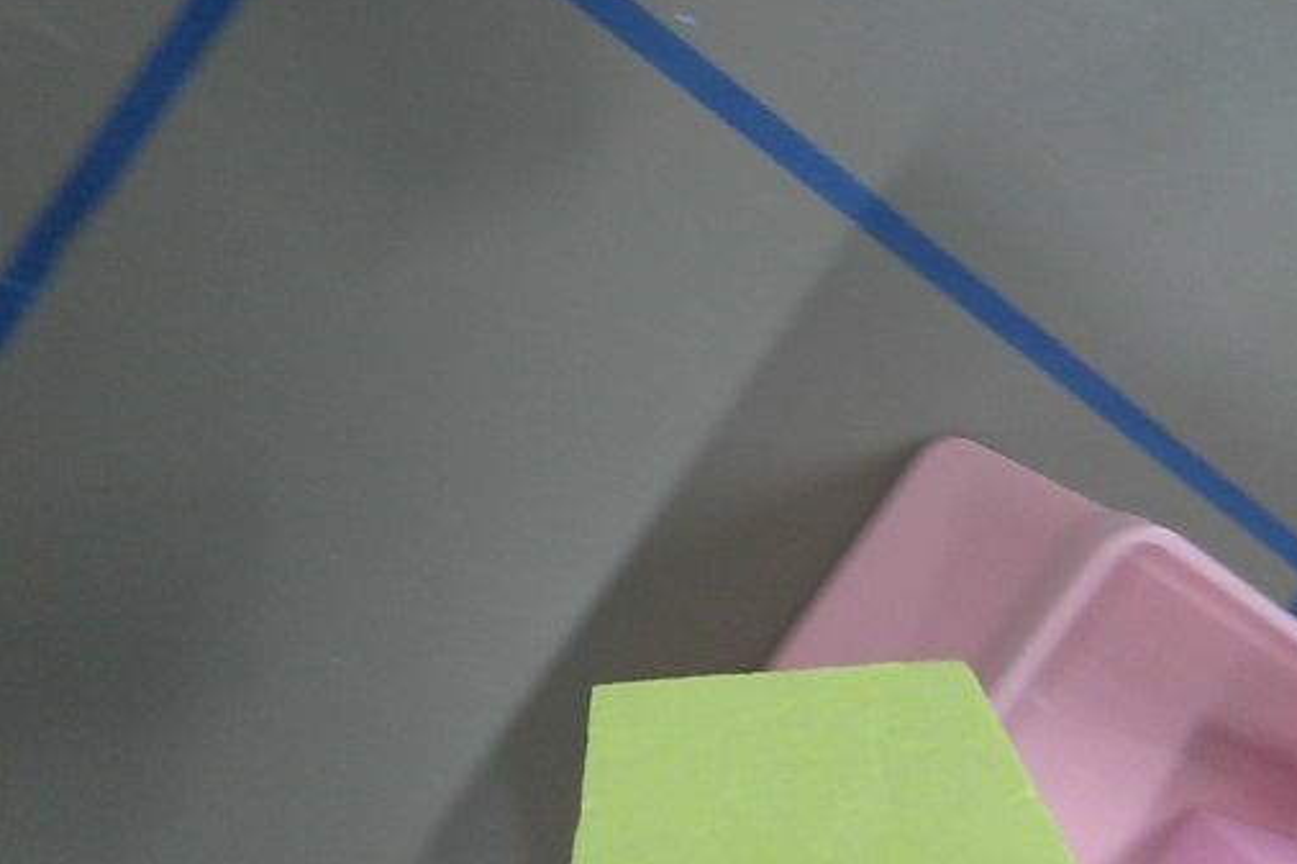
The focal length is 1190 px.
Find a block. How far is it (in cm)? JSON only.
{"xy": [813, 829], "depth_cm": 13.3}
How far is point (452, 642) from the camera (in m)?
0.339
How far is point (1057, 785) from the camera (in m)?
0.417
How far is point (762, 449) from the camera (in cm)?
35.0
